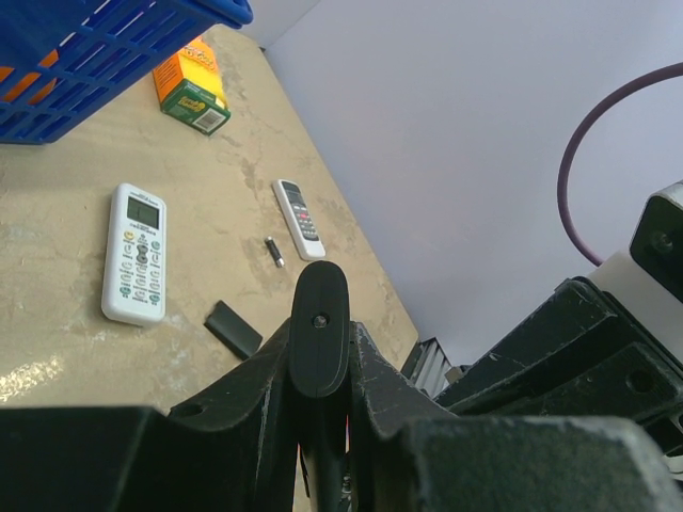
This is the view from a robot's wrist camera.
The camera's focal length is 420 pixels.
- The point at <179, 380> closer than the small black cover at <233, 330>? Write 1 for yes and 0 for no.
- 1
- quick q: the screen at <143, 213> farther from cam than the point at <456, 107>? Write 1 for yes and 0 for no.
- 0
- Of the point at <523, 116> and the point at <264, 469>, which lies nearer to the camera?
- the point at <264, 469>
- What distance separates the point at <127, 233> from the camera (centimeters)?
- approx. 35.0 centimeters
- How far is the point at <448, 316> from me, looking through this camera (centimeters)?
- approx. 86.6 centimeters
- Distance of the point at <322, 281> from the lens (centimeters)?
- approx. 10.8 centimeters
- What's the as-the-crow-flies distance from the screen at <143, 213> to the small black cover at <233, 330> (centimeters)?
- approx. 14.1 centimeters
